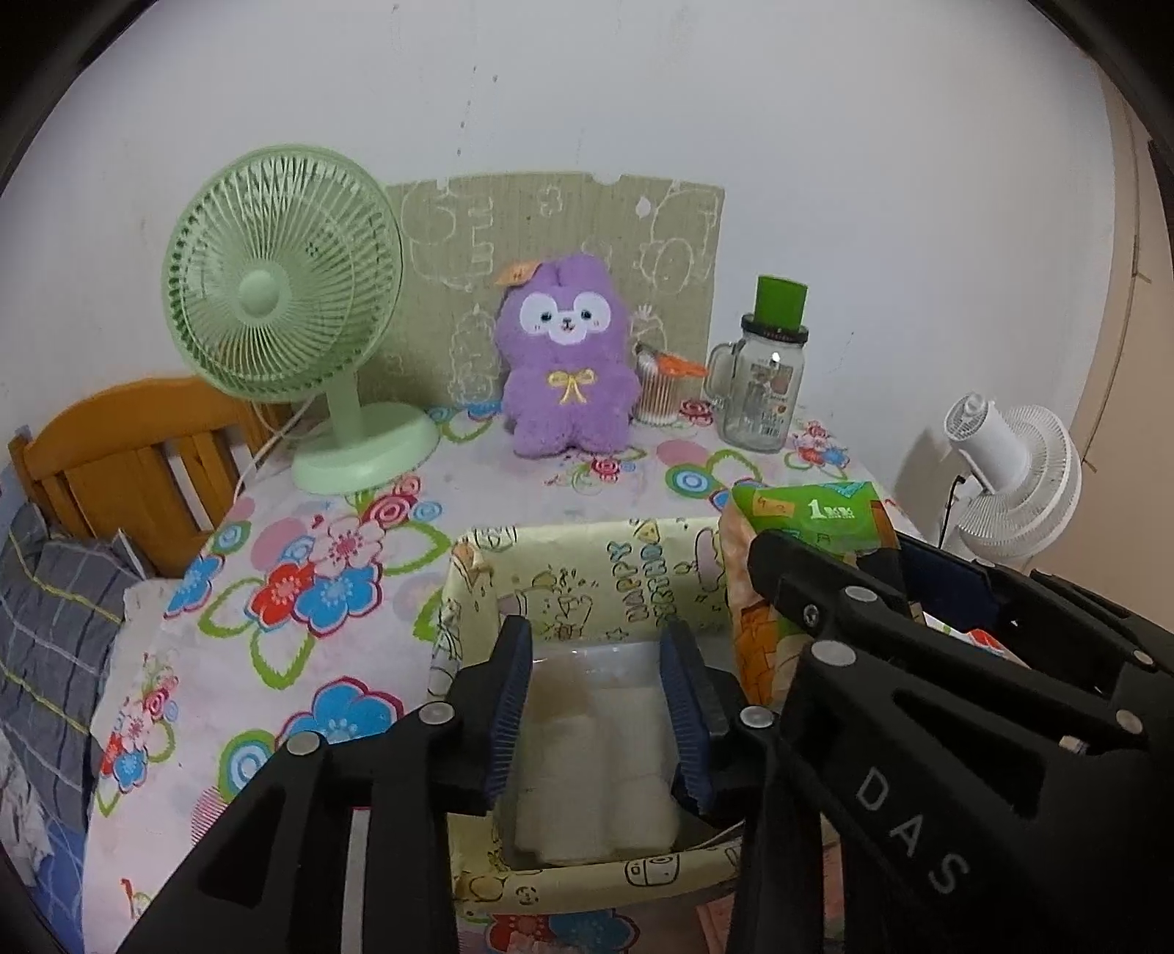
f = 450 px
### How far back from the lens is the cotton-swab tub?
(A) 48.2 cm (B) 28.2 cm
A

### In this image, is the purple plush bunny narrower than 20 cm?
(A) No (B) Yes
B

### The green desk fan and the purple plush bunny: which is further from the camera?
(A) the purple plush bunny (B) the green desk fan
A

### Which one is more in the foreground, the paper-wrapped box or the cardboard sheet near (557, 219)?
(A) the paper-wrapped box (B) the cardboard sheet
A

